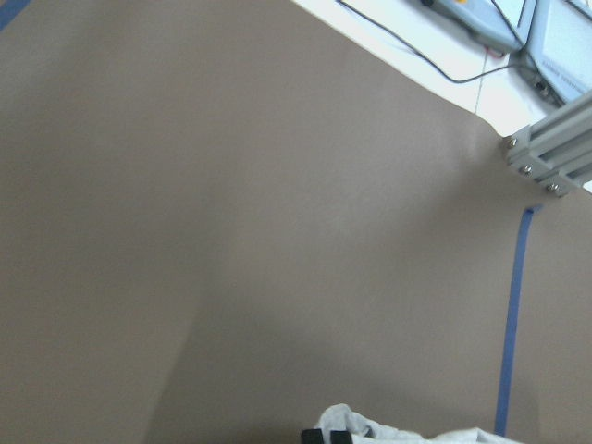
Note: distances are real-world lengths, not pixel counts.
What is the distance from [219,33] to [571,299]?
0.352 m

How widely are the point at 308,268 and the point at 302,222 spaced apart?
3.2 centimetres

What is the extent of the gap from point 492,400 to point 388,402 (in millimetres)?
84

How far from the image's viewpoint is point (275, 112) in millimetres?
306

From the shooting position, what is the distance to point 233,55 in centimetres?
30.7

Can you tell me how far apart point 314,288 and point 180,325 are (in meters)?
0.084

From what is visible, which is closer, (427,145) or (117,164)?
(117,164)

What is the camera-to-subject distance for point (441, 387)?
284 mm

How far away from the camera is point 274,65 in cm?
31.9

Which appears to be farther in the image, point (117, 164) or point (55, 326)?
point (117, 164)

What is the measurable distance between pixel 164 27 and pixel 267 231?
158 millimetres

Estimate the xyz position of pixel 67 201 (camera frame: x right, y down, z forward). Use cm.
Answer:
(-12.5, -1.3, 23.4)

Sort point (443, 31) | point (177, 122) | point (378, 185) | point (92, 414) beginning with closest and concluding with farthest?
point (92, 414)
point (177, 122)
point (378, 185)
point (443, 31)

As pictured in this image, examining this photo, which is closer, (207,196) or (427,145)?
(207,196)

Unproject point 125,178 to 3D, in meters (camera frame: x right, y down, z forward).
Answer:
(-0.099, -0.027, 0.250)

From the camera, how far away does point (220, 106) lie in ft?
0.952

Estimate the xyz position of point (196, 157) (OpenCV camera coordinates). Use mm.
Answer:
(-63, -42, 272)

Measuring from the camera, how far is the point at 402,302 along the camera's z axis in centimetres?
29.5

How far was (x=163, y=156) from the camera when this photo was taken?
0.263 metres

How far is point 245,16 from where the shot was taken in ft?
1.060

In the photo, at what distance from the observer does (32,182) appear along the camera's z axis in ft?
0.757

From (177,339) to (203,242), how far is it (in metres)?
0.057

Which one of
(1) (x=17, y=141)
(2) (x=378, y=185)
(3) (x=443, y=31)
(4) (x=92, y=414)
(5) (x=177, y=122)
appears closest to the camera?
(4) (x=92, y=414)
